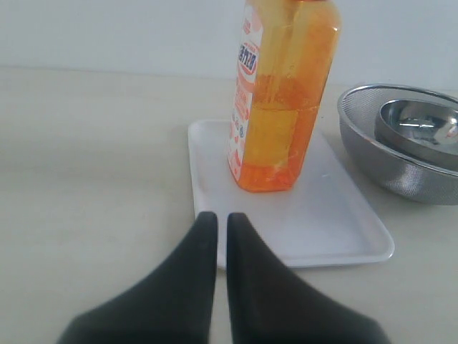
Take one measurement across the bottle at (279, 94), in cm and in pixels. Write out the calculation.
Actual size ≈ 8.8 cm
Endpoints: (236, 88), (320, 100)
Apparent size = √((320 − 236)² + (100 − 88)²) = 85 px
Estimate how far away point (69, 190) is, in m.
0.382
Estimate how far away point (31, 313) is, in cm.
26.9
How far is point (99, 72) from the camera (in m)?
0.639
